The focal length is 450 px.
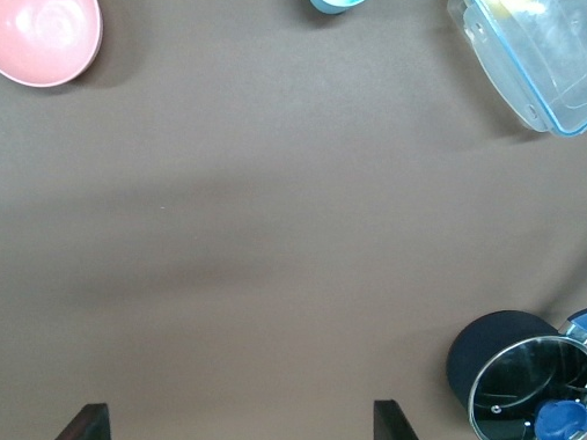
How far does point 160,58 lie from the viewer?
0.516 metres

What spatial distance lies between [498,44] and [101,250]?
0.508 m

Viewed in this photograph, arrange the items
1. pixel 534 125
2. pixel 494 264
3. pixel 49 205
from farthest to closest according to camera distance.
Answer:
pixel 494 264 → pixel 49 205 → pixel 534 125

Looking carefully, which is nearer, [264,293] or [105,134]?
[105,134]

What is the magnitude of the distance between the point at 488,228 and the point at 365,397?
0.285 meters

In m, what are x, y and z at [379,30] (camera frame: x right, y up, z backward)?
(0.097, 0.215, -0.525)

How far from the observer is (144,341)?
0.588m

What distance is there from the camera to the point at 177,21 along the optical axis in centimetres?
50.9

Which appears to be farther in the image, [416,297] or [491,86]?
[416,297]

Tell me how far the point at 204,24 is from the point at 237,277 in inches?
11.92

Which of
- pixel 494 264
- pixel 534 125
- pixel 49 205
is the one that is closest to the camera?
pixel 534 125

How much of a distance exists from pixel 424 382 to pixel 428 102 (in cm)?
37.8

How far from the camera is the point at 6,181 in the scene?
53.2 centimetres

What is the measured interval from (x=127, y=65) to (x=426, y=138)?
362 mm

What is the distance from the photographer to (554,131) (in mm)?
487

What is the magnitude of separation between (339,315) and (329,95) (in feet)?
0.922

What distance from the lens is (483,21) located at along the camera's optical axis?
1.527 ft

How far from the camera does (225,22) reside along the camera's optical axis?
0.513 m

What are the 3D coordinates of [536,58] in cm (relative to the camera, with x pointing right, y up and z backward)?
(25.8, 17.1, -49.4)

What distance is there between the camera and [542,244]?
593 millimetres

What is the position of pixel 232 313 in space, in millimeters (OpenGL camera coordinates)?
(-82, -124, -587)

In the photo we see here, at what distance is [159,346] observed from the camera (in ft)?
1.937

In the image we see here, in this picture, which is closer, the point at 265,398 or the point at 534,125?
the point at 534,125
